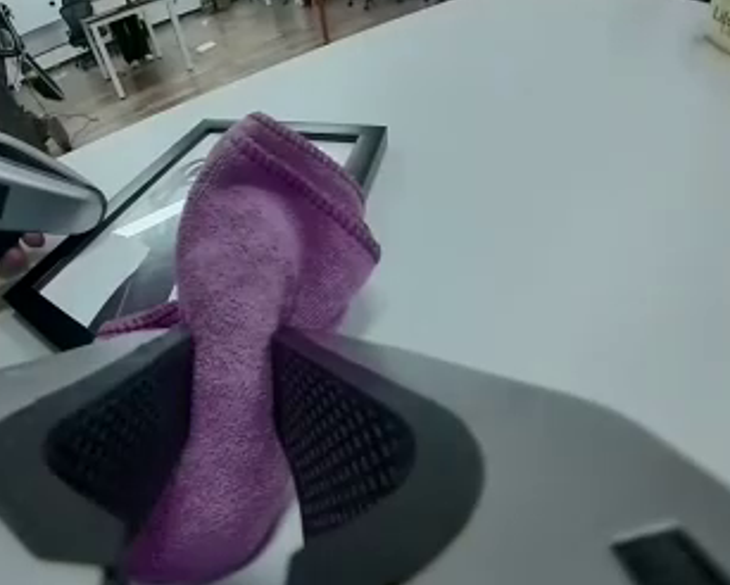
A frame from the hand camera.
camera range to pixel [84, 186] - 0.15 m
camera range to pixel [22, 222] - 0.13 m
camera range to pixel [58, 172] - 0.14 m
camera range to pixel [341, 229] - 0.13 m
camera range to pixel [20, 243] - 0.16 m
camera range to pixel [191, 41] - 3.35 m
